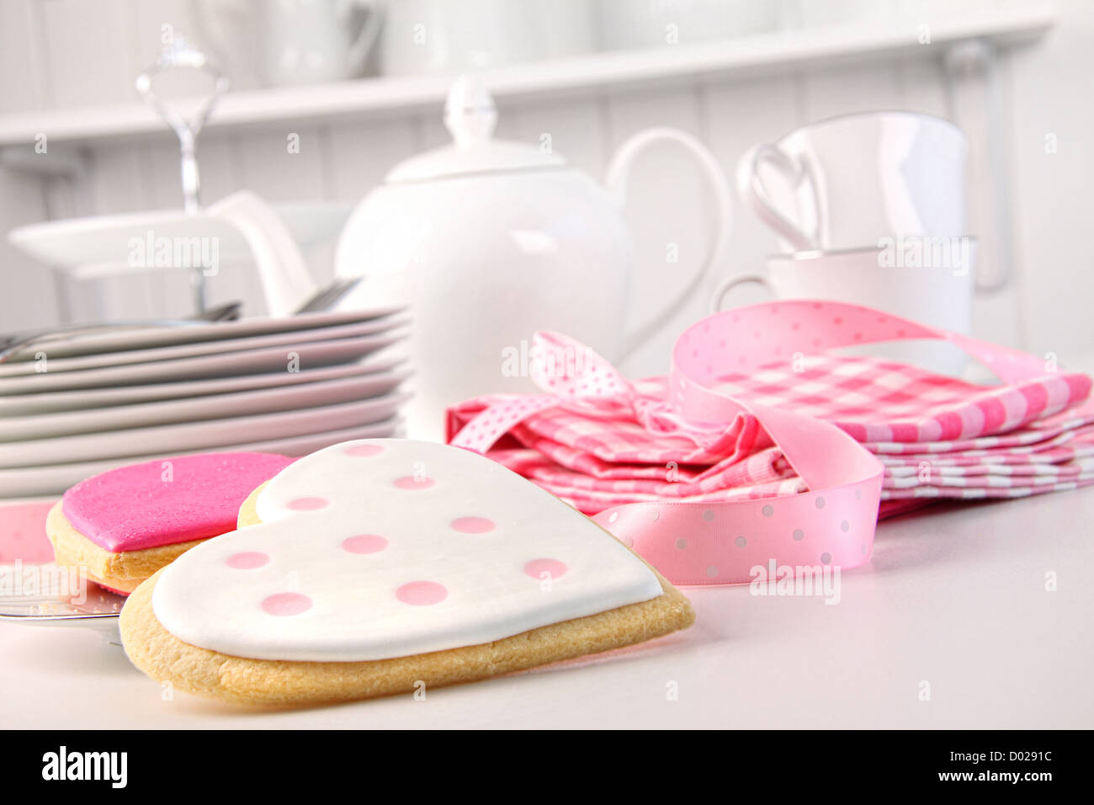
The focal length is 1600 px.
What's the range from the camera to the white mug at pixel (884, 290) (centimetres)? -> Close to 61.0 cm.
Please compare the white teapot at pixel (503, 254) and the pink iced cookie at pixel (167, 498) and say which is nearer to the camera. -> The closer one is the pink iced cookie.
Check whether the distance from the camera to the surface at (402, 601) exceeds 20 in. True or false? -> false
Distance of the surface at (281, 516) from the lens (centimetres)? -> Close to 33.7 cm.
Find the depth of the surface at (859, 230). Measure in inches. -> 27.7 in.
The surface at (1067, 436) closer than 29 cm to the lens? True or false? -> false
